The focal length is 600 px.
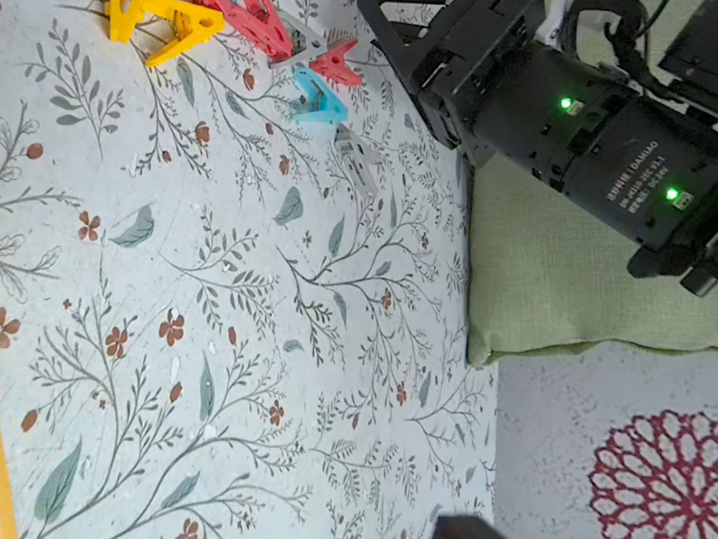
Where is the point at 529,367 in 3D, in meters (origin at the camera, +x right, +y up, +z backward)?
(0.180, -0.102, -0.796)

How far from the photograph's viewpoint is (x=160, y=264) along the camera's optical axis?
27.2 cm

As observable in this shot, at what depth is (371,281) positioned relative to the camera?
476 millimetres

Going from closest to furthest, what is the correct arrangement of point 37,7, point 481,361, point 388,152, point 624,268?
1. point 37,7
2. point 388,152
3. point 624,268
4. point 481,361

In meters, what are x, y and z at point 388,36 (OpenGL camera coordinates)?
(0.015, 0.129, -0.364)

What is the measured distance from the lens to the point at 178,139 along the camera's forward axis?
28.0 centimetres

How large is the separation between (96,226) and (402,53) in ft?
0.674

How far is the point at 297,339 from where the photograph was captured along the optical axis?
38.3cm

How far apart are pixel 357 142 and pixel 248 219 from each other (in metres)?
0.145

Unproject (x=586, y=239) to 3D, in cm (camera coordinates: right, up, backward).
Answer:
(19.1, 2.9, -62.6)

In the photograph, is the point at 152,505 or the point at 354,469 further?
the point at 354,469

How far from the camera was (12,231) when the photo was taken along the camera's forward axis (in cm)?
19.8

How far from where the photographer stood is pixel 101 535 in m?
0.243

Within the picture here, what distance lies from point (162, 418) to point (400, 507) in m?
0.292

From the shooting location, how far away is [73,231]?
22.4cm

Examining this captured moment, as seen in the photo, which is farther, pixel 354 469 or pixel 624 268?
pixel 624 268

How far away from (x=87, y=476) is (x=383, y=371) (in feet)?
0.947

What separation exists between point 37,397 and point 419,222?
0.397 metres

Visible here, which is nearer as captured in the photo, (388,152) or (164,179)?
(164,179)

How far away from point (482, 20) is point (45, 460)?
0.290 m

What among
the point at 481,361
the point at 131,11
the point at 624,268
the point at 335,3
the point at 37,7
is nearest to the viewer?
the point at 37,7

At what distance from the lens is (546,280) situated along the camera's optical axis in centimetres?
64.2

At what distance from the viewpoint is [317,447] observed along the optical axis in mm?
407
